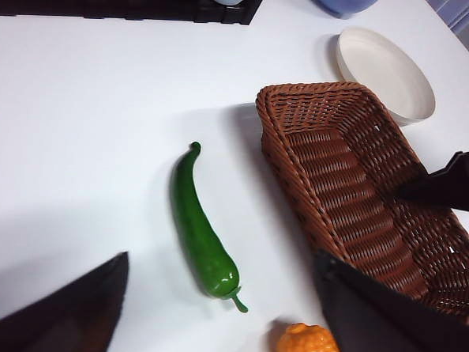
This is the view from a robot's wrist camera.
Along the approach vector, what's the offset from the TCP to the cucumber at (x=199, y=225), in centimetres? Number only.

16.3

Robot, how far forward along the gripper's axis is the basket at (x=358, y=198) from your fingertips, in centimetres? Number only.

28.4

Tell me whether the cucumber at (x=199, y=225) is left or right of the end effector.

left

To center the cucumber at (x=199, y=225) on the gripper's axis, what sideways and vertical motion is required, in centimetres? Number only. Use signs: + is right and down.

-2.0, 6.4

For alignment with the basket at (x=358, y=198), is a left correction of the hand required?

No.

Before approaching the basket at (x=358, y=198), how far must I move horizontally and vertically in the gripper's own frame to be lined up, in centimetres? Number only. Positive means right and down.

16.3, 8.8

